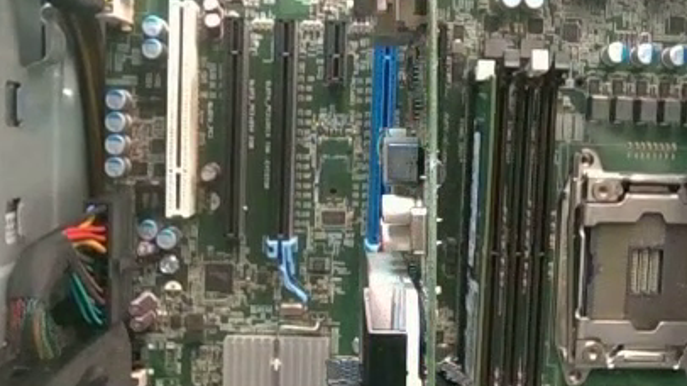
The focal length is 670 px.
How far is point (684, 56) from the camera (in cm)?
28.1
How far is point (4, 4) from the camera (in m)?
0.208
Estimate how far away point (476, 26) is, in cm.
27.9
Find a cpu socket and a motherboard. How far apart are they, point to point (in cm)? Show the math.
Cpu socket: pixel (645, 236), depth ≈ 28.4 cm
Motherboard: pixel (645, 78), depth ≈ 28.2 cm
Offset across the image ≈ 6.7 cm
Depth offset = 28.4 - 28.2 = 0.2 cm
Distance = √(offset across the image² + depth offset²) = √(6.7² + 0.2²) = 6.7 cm
